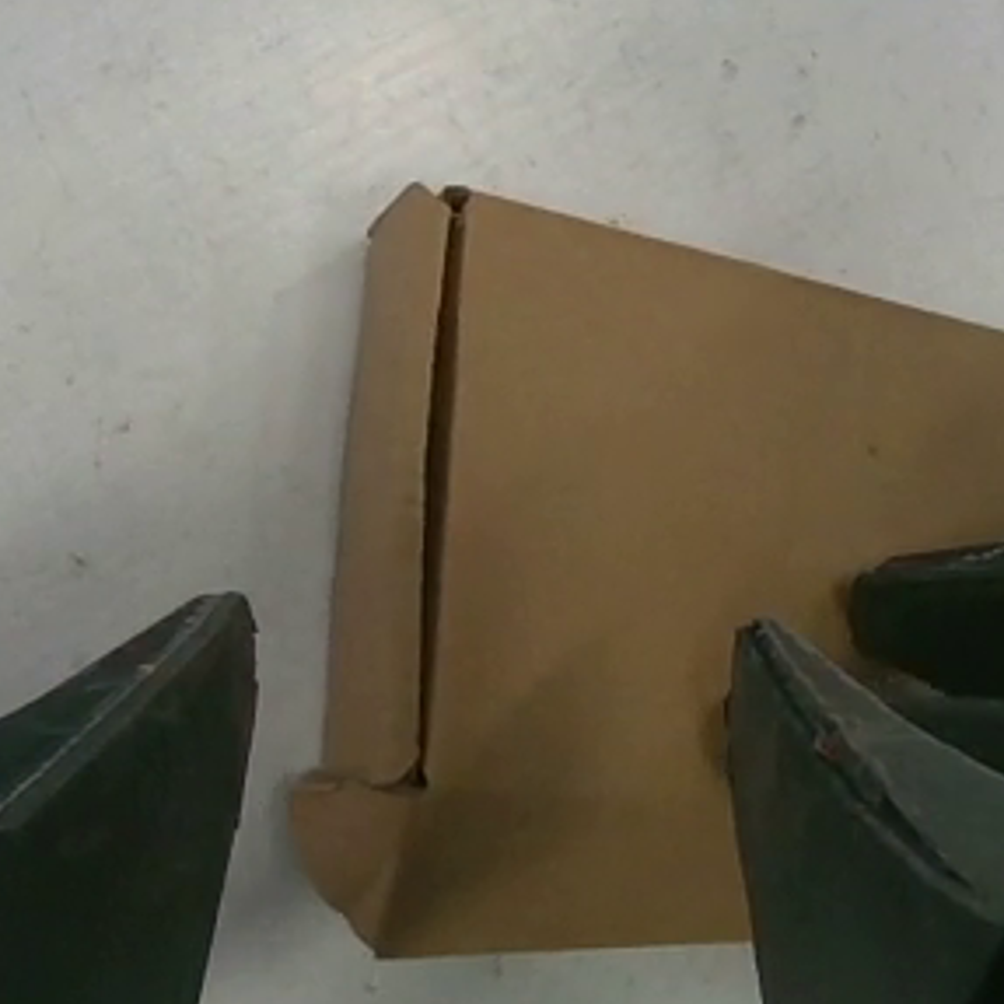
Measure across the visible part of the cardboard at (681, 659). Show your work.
Actual size: about 10.2 cm
Edges: (641, 944), (737, 265)
Size in pixels = sqrt((737 - 641)^2 + (944 - 265)^2) = 686 px
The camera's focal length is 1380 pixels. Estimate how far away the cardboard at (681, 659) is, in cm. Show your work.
Depth = focal length * actual size / size in pixels = 1380 * 10.2 / 686 = 20.5 cm
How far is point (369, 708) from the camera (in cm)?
19.0
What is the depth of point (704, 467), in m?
0.208
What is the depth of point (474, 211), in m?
0.192
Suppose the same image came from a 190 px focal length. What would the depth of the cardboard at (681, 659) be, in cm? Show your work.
Depth = focal length * actual size / size in pixels = 190 * 10.2 / 686 = 2.8 cm
